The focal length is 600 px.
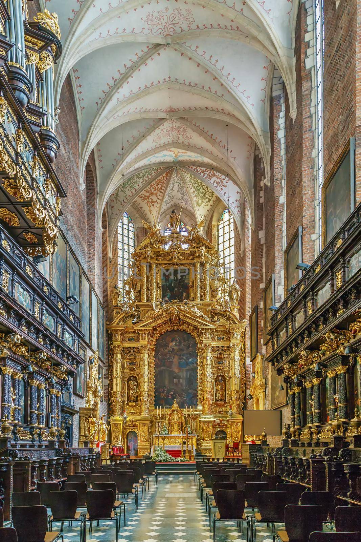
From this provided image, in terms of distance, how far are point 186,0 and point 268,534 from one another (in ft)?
55.2

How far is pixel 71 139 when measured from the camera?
2250 centimetres

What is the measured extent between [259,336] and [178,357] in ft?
24.3

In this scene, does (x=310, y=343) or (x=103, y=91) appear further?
(x=103, y=91)

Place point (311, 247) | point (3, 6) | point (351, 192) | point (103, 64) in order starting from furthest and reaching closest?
point (103, 64), point (311, 247), point (351, 192), point (3, 6)

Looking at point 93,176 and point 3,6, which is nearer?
point 3,6

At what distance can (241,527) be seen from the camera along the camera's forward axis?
9.88 m

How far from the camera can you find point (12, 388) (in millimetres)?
13188

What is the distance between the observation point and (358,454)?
8578mm

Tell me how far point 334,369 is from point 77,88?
634 inches

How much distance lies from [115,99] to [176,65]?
2805 millimetres

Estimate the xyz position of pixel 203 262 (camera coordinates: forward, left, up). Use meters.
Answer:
(33.53, -1.27, 0.50)

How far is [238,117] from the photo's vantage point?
956 inches

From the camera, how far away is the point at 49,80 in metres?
13.6

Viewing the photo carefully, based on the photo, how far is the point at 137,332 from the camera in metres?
32.8

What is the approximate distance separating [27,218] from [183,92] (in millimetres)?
15638

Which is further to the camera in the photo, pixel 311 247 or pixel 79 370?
pixel 79 370

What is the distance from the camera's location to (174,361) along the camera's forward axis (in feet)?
107

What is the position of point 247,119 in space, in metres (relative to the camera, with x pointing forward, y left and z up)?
(23.89, -2.69, 6.04)

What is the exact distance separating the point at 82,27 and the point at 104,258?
16.9 metres

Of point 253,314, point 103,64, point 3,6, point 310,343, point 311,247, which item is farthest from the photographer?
point 253,314

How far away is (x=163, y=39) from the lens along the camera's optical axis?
71.5ft

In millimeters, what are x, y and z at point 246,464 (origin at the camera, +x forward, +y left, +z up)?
(20766, -2289, -6696)
